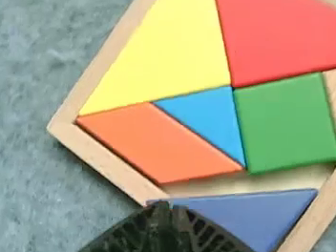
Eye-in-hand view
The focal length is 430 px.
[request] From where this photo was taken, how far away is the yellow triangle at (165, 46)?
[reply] 18.3 centimeters
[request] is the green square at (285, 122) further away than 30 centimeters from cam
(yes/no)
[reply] No
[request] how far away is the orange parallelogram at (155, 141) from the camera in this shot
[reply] 17.8 centimeters
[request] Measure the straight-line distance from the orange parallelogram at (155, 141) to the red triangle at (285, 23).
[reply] 7.1 centimeters
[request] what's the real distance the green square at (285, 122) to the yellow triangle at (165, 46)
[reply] 6.0 centimeters
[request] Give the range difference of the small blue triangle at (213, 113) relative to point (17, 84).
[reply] -4.0 centimeters
